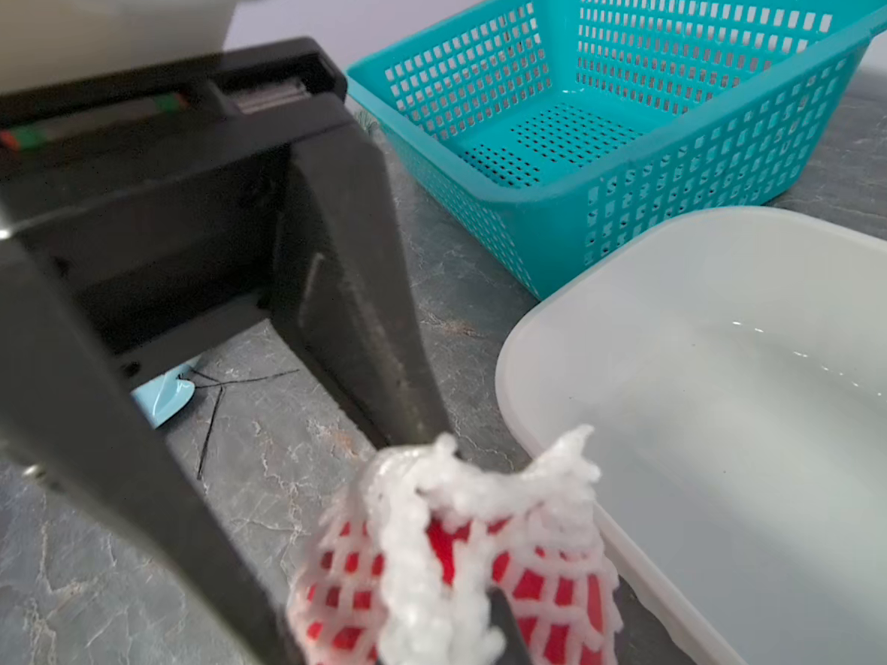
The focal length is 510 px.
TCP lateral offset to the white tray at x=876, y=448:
Right by 0.174 metres
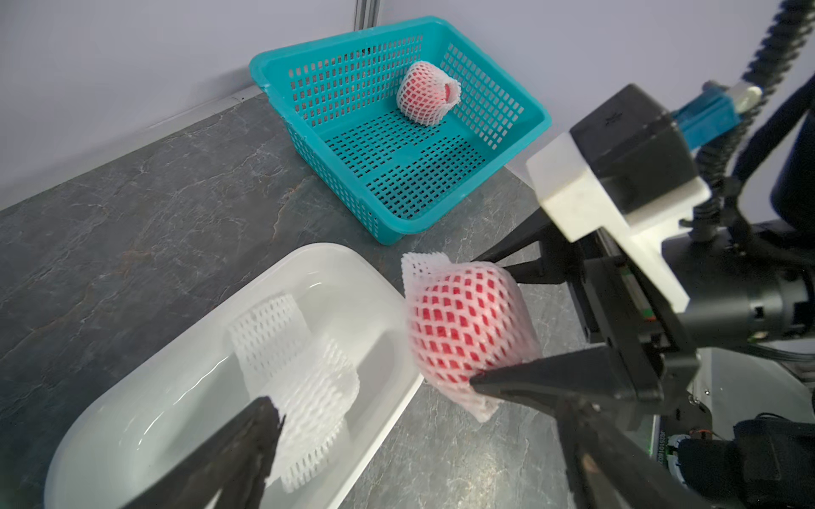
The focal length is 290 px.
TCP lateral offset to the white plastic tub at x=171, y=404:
Left by 0.203 metres
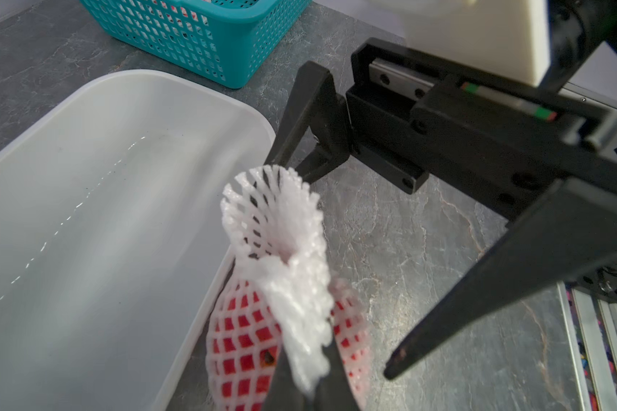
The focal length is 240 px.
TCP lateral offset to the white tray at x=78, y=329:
Left by 0.160 metres
